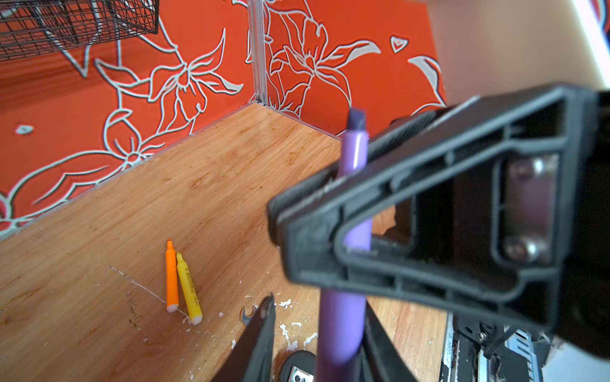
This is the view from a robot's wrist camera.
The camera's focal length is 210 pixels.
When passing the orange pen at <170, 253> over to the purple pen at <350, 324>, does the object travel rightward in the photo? yes
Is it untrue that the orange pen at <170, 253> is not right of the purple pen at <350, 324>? no
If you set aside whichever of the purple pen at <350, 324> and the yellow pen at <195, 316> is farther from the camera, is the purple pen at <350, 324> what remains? yes
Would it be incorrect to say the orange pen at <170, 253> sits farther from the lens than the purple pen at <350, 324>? no
